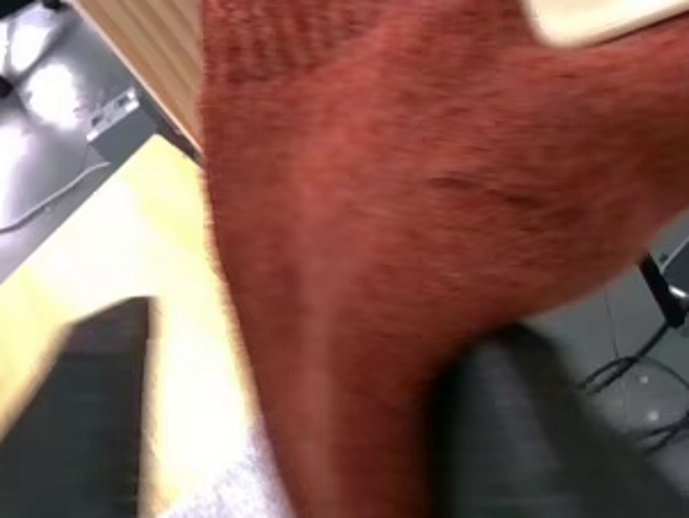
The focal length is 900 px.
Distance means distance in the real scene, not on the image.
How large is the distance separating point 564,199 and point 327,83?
29mm

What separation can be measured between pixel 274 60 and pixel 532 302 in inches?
1.58

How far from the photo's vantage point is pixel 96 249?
0.472 metres

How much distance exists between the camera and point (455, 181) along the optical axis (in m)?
0.082

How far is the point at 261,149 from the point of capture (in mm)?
101

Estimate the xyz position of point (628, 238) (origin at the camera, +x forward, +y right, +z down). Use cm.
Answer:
(8.6, 2.5, -0.2)

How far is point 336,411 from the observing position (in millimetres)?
84

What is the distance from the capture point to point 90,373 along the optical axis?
7.9 centimetres

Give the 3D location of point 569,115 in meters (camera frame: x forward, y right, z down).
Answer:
(0.082, 0.019, -0.013)

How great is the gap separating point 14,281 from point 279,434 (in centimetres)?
43.5

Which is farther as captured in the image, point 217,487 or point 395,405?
point 217,487

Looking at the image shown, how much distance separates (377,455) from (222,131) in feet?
0.142

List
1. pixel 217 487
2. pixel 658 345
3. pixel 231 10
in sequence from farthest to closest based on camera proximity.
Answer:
pixel 658 345
pixel 217 487
pixel 231 10

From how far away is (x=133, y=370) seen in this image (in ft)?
0.256

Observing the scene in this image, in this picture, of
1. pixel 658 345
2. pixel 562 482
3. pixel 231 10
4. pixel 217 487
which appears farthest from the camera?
pixel 658 345

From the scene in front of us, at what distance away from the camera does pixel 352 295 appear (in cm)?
8.5

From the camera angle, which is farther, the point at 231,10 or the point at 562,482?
the point at 231,10

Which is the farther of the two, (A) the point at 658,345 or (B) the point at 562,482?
(A) the point at 658,345

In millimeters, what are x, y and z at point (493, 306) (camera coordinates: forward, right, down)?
(81, 13, 4)

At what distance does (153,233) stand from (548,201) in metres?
0.390

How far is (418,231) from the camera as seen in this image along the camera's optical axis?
82 millimetres

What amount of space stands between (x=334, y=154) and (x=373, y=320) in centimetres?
1.9

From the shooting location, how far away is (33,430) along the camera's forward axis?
0.073m
